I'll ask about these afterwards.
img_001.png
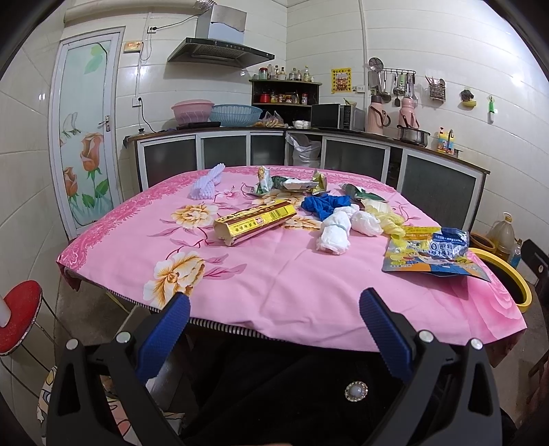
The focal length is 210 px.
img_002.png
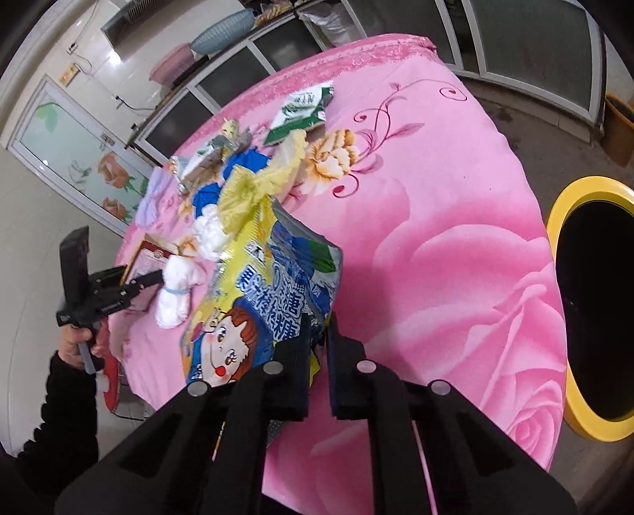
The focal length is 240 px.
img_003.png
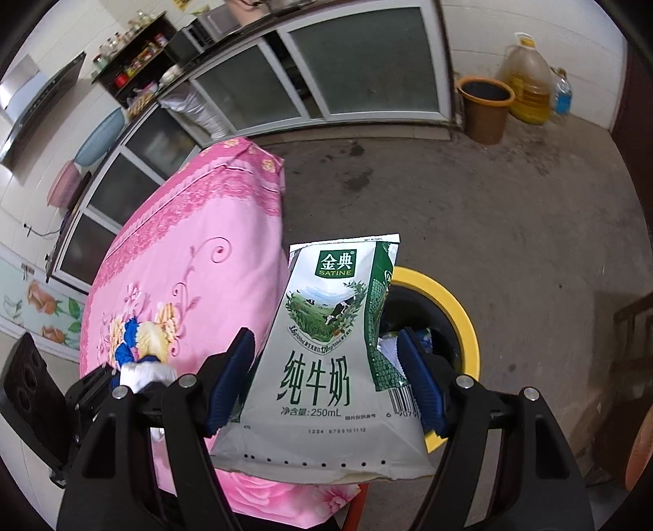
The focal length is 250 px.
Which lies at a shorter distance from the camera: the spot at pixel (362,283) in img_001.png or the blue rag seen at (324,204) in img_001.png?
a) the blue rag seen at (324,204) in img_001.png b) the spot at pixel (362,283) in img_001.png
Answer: b
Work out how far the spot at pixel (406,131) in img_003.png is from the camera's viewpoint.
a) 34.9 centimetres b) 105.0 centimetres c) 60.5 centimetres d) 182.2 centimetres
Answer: b
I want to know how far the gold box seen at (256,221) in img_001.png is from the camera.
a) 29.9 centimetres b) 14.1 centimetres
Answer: a
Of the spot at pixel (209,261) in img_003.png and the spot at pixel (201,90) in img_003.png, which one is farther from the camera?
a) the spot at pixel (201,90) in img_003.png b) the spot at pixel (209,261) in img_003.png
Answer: a
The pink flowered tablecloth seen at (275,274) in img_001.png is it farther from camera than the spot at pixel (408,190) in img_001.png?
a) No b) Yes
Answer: a
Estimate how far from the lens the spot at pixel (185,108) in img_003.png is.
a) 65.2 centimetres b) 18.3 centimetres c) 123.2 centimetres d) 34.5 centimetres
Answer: c
